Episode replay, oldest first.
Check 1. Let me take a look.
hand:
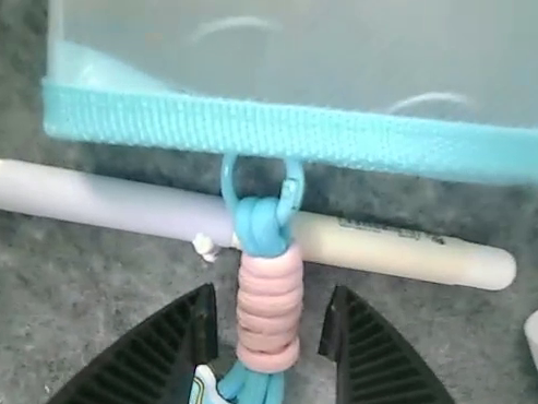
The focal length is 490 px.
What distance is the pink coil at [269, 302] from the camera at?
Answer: About 11.3 centimeters.
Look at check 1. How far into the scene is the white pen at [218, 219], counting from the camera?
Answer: Roughly 11.8 centimeters from the viewpoint.
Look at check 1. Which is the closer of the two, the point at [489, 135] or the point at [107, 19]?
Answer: The point at [489, 135], it seems.
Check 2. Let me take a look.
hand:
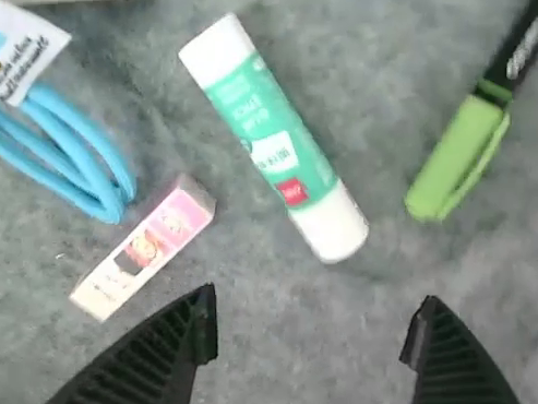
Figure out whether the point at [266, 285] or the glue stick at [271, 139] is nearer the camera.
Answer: the glue stick at [271, 139]
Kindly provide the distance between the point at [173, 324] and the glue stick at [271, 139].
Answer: Just about 6.3 centimeters.
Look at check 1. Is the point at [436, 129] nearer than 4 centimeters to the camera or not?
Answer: No.
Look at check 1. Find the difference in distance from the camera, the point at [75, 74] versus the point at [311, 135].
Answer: The point at [75, 74] is 2.5 centimeters farther back.
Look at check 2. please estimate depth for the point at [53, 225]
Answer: Around 17.7 centimeters.
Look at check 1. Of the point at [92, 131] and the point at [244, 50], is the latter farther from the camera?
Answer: Yes.
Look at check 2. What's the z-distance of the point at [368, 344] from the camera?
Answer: 19.6 centimeters.
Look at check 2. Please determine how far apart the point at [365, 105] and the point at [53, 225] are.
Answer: About 11.7 centimeters, straight-line.
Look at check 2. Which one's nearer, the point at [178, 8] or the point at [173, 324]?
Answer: The point at [173, 324] is closer to the camera.
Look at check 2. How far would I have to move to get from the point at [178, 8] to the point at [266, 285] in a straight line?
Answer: 10.0 centimeters or so.
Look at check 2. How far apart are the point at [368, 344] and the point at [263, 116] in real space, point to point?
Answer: Around 10.5 centimeters.
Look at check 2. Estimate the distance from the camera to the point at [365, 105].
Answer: The depth is 16.3 centimeters.
